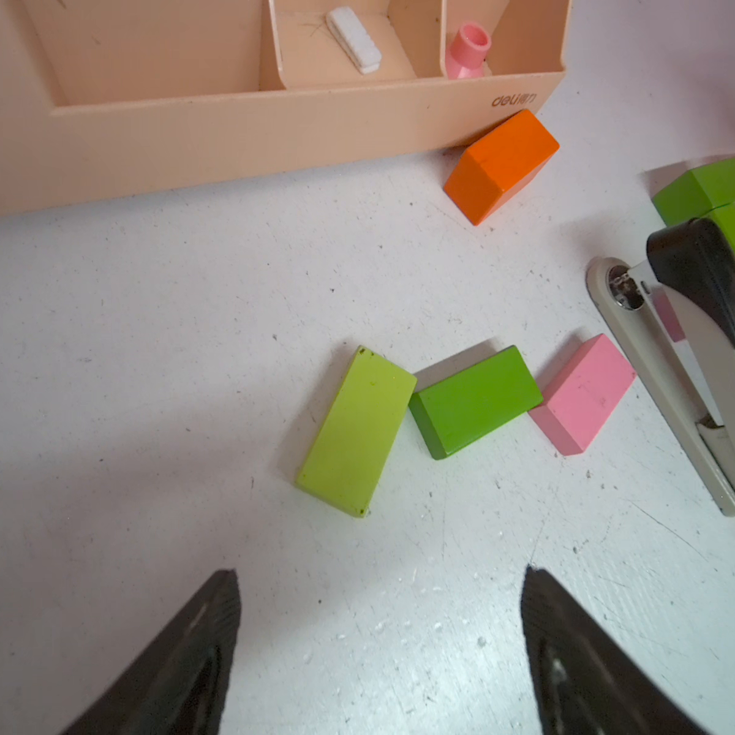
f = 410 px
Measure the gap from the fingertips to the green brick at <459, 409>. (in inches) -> I estimate 3.8in.
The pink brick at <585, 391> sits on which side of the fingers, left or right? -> Right.
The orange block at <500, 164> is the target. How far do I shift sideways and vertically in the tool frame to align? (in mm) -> Move 63mm right and 77mm up.
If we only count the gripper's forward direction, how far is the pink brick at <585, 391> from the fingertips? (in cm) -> Looks like 11.2cm.
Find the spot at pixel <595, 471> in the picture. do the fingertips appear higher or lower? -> The fingertips are lower in the picture.
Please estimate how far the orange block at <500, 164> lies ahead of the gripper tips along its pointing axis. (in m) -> 0.170m or so.
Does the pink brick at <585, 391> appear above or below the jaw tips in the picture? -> The pink brick at <585, 391> appears above the jaw tips in the picture.
